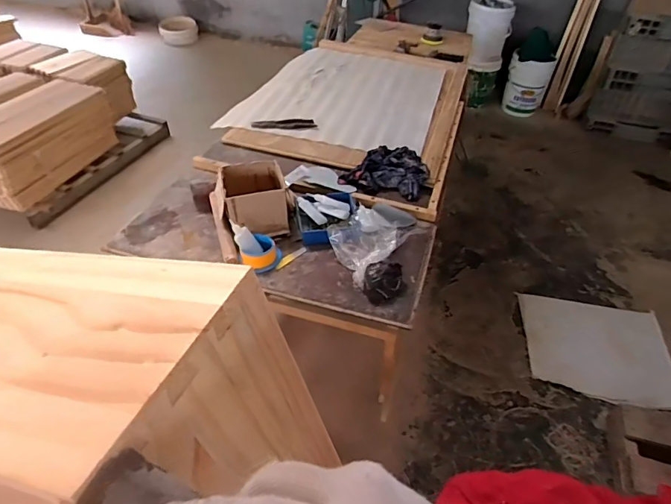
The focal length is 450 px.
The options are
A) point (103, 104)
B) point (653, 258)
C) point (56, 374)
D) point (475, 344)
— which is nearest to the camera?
point (56, 374)

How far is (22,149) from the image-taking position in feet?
6.50

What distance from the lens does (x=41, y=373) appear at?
227 millimetres

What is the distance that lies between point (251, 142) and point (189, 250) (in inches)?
17.41

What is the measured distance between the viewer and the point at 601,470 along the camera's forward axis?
4.450ft

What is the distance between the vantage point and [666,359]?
159.2cm

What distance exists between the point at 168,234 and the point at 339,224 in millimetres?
396

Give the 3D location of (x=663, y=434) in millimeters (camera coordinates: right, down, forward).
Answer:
(1030, 573, 1318)

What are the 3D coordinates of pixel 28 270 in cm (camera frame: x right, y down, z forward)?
(-20.0, 1.2, 31.1)

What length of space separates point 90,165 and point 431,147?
1844 mm

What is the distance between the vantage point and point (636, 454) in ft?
4.20

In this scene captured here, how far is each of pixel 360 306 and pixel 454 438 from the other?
0.83 metres

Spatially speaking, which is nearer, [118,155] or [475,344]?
[475,344]

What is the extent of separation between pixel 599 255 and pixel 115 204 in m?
2.50

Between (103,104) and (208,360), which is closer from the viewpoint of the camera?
(208,360)

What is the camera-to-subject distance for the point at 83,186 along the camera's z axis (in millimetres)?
2330

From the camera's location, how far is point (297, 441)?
1.024 feet

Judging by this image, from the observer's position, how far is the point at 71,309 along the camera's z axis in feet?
0.87

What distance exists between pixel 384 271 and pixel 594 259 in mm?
1580

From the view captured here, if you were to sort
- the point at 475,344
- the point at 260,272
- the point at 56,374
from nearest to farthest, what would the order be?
the point at 56,374
the point at 260,272
the point at 475,344

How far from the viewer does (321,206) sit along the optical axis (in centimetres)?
111.3

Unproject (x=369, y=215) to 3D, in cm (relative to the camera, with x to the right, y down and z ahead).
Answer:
(8.4, -8.9, 106.7)

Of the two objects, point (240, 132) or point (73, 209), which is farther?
point (73, 209)
